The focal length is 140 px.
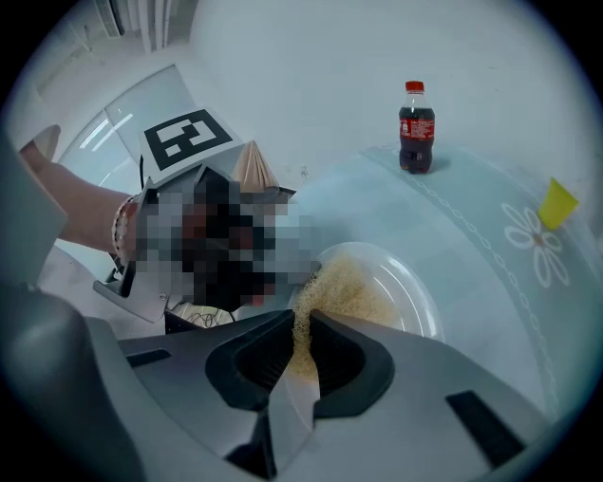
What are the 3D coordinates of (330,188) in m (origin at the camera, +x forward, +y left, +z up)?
(0.264, -0.056, 0.101)

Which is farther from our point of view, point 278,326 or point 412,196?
point 412,196

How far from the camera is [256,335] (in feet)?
0.22

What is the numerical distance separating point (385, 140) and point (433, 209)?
0.68 metres

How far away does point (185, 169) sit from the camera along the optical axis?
65 millimetres

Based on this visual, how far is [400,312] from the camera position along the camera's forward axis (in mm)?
111

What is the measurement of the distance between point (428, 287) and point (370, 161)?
11.75 inches

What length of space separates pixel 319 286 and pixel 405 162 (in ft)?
0.90

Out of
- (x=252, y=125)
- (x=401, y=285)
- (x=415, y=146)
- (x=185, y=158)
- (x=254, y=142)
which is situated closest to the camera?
(x=185, y=158)

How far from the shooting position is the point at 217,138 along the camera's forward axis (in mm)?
78

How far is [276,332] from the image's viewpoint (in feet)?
0.26

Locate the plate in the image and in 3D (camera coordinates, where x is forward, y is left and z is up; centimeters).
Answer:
[420, 297], at (9.3, -9.6, -4.6)

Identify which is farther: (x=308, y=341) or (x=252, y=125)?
(x=252, y=125)

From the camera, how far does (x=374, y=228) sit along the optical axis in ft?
0.56

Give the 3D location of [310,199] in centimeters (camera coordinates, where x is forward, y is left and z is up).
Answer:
(26.0, -1.6, 7.6)

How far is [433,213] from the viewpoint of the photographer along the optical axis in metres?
0.15

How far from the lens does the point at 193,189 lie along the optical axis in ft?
0.22

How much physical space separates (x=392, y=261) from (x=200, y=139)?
18.1cm
